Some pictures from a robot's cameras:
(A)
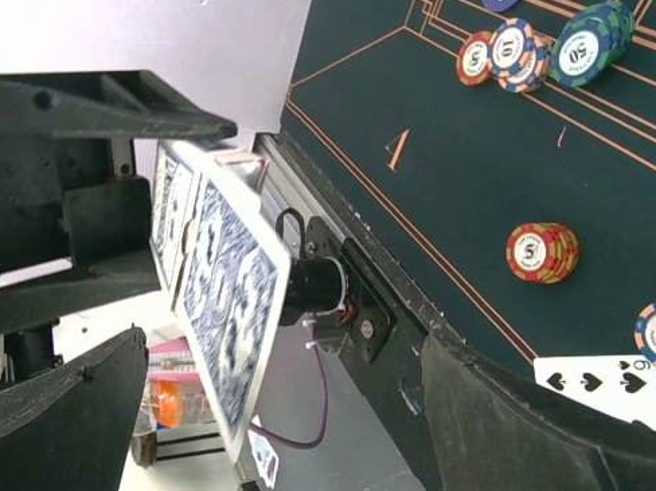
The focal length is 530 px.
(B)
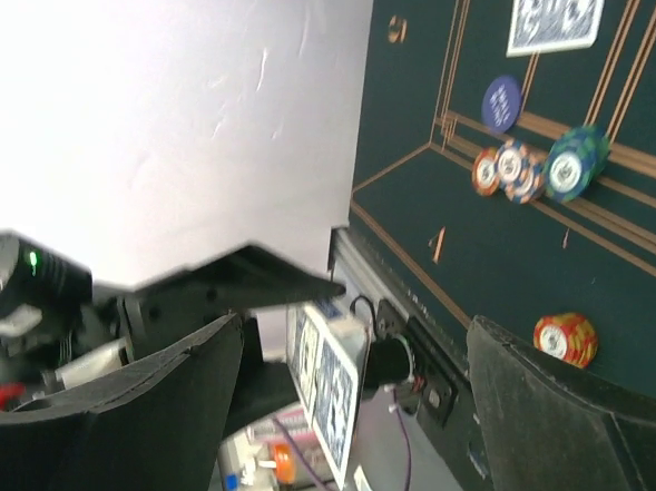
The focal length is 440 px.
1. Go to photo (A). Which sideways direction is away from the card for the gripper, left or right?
left
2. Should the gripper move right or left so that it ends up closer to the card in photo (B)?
right
